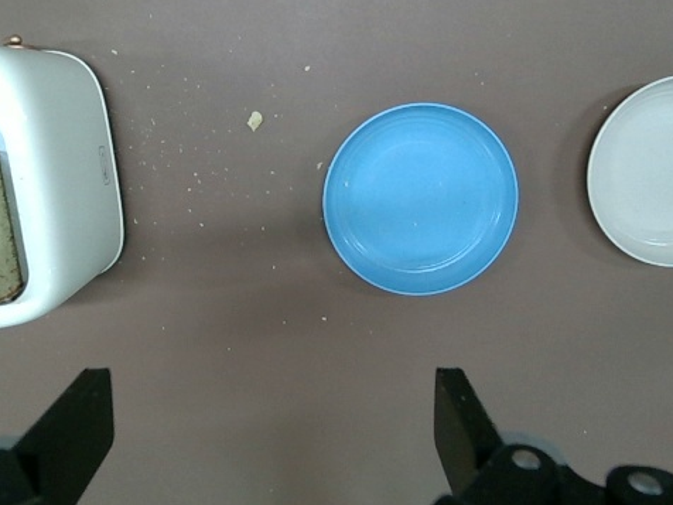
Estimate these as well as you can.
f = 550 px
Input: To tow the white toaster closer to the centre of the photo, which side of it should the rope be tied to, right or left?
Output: right
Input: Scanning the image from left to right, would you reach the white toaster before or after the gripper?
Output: before
